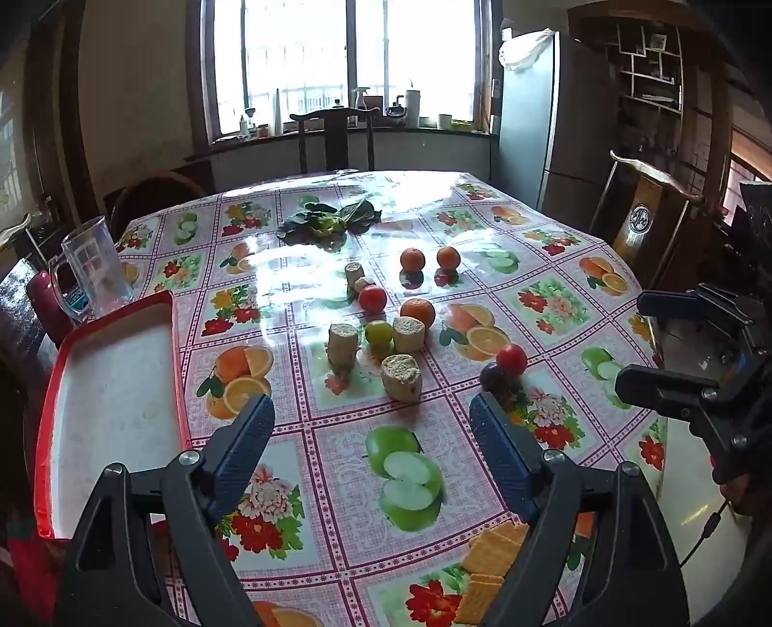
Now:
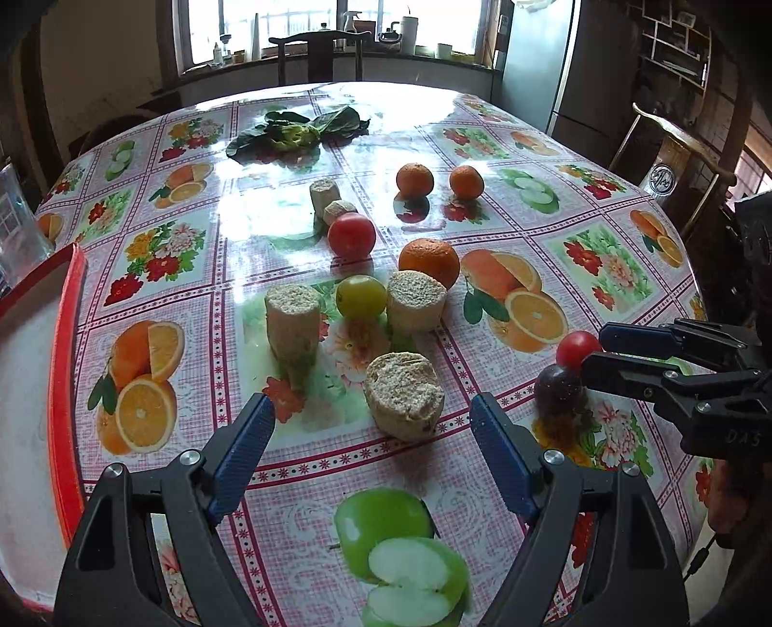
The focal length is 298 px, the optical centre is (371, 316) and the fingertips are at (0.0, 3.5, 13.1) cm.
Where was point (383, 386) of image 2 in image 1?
[390, 369]
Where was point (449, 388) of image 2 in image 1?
[428, 379]
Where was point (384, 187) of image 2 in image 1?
[393, 265]
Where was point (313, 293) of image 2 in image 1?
[354, 328]
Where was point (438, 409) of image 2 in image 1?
[418, 380]
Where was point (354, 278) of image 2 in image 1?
[374, 321]
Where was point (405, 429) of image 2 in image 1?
[402, 391]
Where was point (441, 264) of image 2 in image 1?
[423, 312]
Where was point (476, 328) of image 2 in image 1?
[446, 348]
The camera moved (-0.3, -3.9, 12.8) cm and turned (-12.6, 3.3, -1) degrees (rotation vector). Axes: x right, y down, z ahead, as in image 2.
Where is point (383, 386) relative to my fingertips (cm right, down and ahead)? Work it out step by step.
In image 1: (390, 369)
Lens distortion: small
Without the rotation = (390, 369) rotated by (12.6, -3.3, 1) degrees = (372, 303)
Shift in y = 303 − 386 = -83 px
Pixels from centre = 303 − 316 = -13 px
Depth = (focal length × move down − pixels from centre × move ahead) / shift = (298 × (-3.9) − (-13) × 12.8) / (-83) = (-1162.2 − (-166.4)) / (-83) = -995.8 / (-83) = 12.0 cm
Right of the camera = (x − centre x) × depth / focal length = (383 − 371) × 12.0 / 298 = 0.5 cm
Down from the camera = (y − centre y) × depth / focal length = (386 − 316) × 12.0 / 298 = 2.8 cm
Offset = (right, down, depth) − fingertips = (0.5, 2.8, 12.0) − (0.0, 3.5, 13.1) = (0.5, -0.7, -1.1) cm
Between the fingers? yes
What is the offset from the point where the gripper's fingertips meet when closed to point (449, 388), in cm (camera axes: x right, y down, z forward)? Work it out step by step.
In image 1: (428, 379)
Lens distortion: small
Without the rotation = (428, 379) rotated by (12.6, -3.3, 1) degrees = (409, 313)
Shift in y = 313 − 388 = -75 px
Pixels from centre = 313 − 316 = -3 px
Depth = (focal length × move down − pixels from centre × move ahead) / shift = (298 × (-3.9) − (-3) × 12.8) / (-75) = (-1162.2 − (-38.4)) / (-75) = -1123.8 / (-75) = 15.0 cm
Right of the camera ≈ 4.1 cm
Down from the camera ≈ 3.8 cm
Offset = (right, down, depth) − fingertips = (4.1, 3.8, 15.0) − (0.0, 3.5, 13.1) = (4.1, 0.3, 1.9) cm
Between the fingers? no
